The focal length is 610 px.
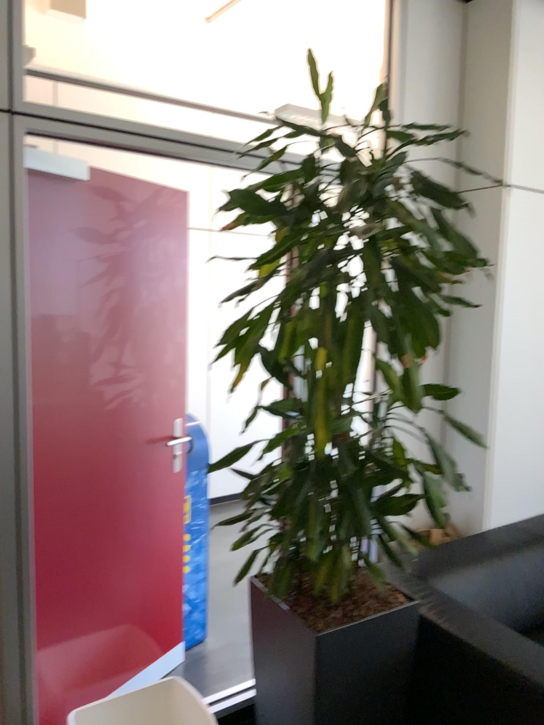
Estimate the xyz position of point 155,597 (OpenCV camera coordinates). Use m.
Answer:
(-0.49, 1.04, 2.60)

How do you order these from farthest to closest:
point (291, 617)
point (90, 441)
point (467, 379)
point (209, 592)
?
point (209, 592) → point (467, 379) → point (90, 441) → point (291, 617)

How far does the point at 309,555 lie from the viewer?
66.3 inches

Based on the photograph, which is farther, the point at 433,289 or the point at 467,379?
the point at 467,379

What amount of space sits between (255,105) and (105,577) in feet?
11.9

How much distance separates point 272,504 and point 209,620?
1806mm

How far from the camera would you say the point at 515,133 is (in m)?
2.62

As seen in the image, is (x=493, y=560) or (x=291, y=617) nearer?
(x=291, y=617)

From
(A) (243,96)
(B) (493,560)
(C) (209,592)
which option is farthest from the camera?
(A) (243,96)

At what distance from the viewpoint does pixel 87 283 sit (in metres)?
2.16

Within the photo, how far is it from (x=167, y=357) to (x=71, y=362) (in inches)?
20.8

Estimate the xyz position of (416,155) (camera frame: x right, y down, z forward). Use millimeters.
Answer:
(621, -848, 2584)

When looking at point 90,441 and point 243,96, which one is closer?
point 90,441

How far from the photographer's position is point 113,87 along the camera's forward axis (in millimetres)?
3992

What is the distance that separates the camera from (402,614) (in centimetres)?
185

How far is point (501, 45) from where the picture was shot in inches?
100

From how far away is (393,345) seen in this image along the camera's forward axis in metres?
1.76

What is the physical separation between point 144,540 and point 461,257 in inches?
67.5

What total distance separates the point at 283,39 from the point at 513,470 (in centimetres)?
352

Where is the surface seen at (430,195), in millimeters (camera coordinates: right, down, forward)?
(395, -394, 1498)

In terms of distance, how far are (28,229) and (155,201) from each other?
64 centimetres

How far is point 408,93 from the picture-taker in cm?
259

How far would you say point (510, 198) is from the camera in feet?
8.66
